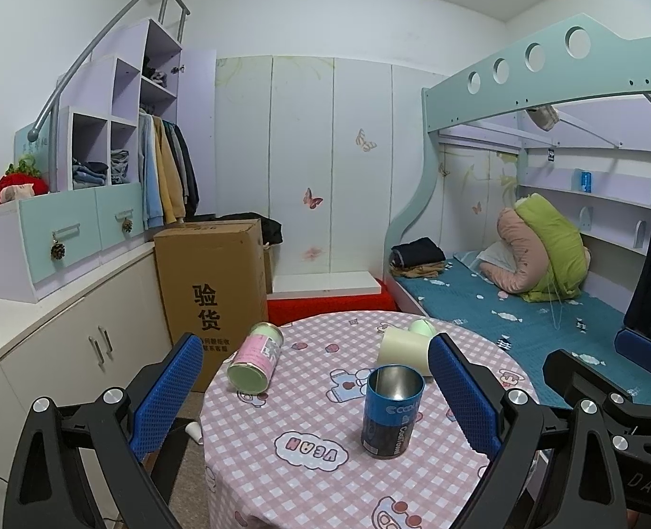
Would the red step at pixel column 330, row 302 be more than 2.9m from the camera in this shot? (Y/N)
N.
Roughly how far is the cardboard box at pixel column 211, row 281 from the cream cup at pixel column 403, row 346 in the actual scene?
0.929m.
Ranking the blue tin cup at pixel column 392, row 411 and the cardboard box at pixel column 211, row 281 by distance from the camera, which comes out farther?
The cardboard box.
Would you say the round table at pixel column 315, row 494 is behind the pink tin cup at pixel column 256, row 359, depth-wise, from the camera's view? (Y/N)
N.
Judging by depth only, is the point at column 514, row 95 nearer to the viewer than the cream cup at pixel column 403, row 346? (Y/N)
N.
